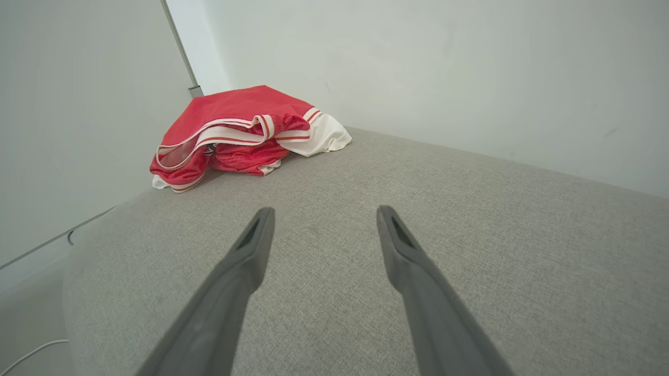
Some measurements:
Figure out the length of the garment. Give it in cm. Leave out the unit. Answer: 26.0
